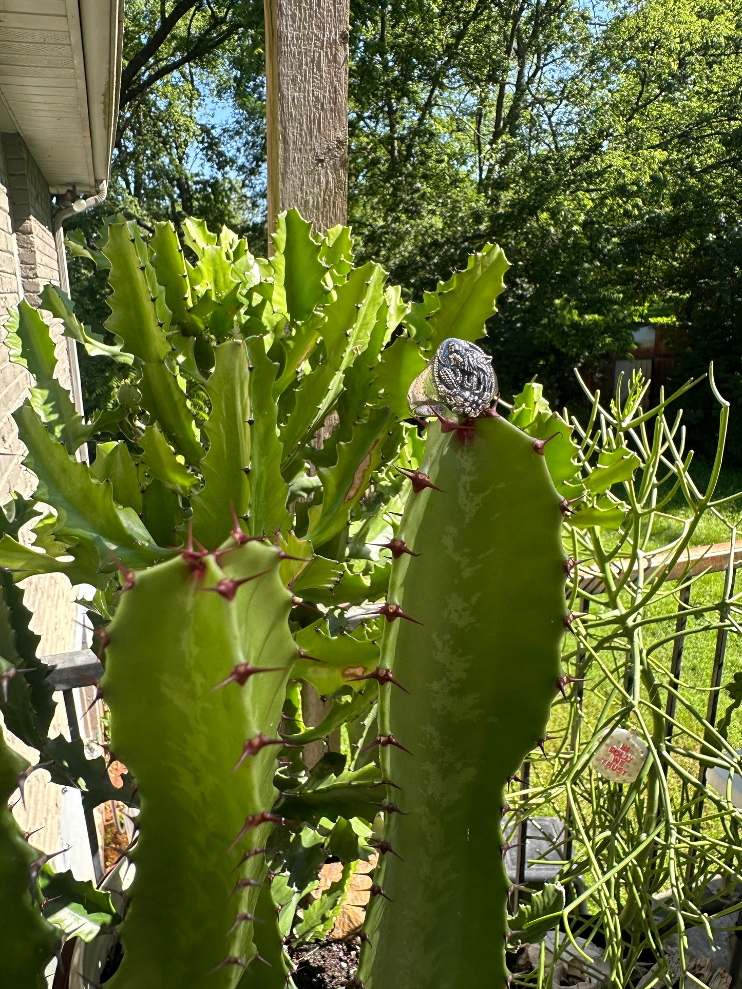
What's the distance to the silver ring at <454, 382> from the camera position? 297 mm
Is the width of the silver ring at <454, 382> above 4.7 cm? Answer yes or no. No
